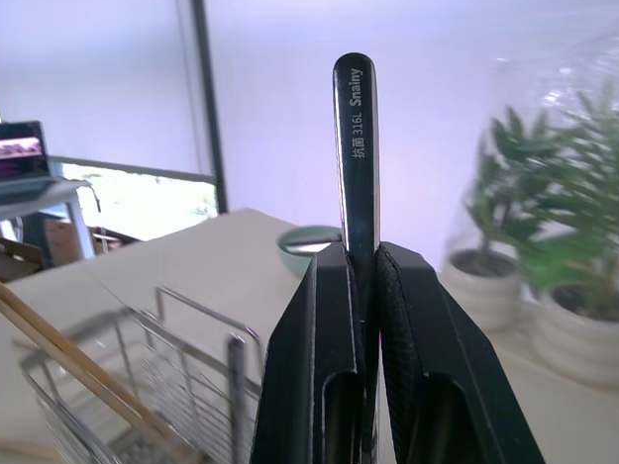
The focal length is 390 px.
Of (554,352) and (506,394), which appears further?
(554,352)

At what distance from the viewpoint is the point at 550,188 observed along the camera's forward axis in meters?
0.395

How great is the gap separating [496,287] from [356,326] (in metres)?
0.452

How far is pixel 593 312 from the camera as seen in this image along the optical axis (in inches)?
16.59

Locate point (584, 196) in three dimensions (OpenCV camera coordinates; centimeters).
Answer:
(25.6, -3.3, 36.3)

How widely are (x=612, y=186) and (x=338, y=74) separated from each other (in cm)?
37.0

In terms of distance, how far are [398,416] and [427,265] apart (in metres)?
0.031

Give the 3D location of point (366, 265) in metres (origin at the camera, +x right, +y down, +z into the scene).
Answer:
(0.014, 0.008, 0.093)

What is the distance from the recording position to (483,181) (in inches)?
18.09

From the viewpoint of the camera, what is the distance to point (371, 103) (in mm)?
94

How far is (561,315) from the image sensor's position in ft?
1.288

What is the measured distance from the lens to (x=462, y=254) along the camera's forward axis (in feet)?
1.617

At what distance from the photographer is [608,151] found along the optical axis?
35.2cm

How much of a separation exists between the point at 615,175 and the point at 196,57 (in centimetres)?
99.4

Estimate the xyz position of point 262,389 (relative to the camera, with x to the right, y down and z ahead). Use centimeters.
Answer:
(-0.7, 2.5, 6.1)

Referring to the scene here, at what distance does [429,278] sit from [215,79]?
42.22 inches

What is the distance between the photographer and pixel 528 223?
1.380ft

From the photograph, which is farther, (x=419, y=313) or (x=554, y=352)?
(x=554, y=352)

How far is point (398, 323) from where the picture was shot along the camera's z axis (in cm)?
7.0

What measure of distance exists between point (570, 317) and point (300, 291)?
415 millimetres
